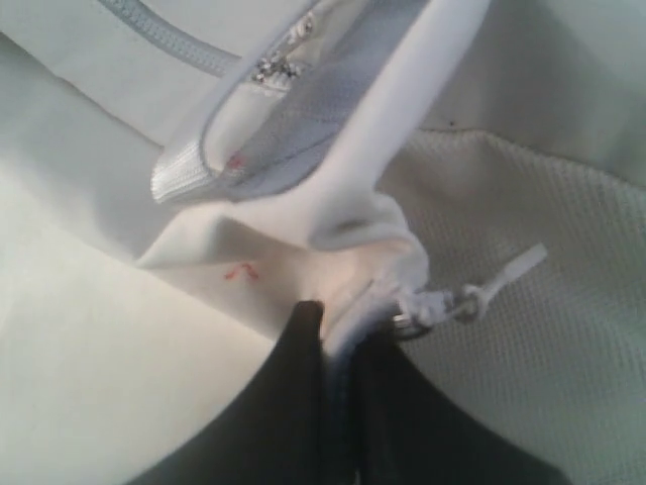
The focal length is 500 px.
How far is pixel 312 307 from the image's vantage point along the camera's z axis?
114mm

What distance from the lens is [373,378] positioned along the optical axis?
3.27 inches

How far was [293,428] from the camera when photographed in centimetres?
7.0

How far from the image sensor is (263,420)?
0.237ft

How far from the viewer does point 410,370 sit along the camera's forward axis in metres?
0.086

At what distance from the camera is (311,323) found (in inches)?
4.11

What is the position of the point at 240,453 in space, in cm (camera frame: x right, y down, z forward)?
(-1.0, 3.0, 6.4)

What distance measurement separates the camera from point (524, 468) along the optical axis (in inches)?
2.23

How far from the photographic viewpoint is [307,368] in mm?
87

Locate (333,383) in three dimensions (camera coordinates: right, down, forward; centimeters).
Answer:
(0.2, 3.1, 9.4)

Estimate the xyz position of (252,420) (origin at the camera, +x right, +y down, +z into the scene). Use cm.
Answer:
(-1.0, 2.9, 7.2)

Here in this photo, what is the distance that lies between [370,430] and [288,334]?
0.114 ft

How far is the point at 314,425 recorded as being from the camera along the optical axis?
0.239 feet
